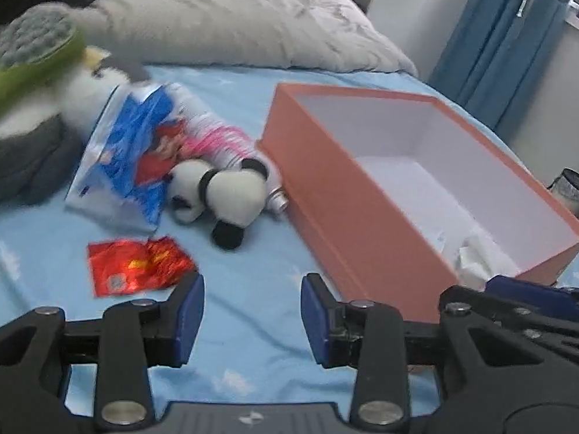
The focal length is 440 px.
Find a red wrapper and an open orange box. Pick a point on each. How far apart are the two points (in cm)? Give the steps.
Red wrapper: at (138, 265), depth ~ 38.9 cm
Open orange box: at (377, 219), depth ~ 38.4 cm
Offset in the image plane ~ 22.3 cm
Depth offset = 38.9 - 38.4 = 0.5 cm
Total distance = sqrt(offset in the image plane**2 + depth offset**2) = sqrt(22.3**2 + 0.5**2) = 22.3 cm
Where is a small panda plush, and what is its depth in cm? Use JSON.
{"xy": [220, 195], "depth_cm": 42.7}
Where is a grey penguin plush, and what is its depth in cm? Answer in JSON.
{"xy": [22, 143], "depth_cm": 37.9}
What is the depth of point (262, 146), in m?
0.562
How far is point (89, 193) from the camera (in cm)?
41.1
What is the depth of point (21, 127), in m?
0.382
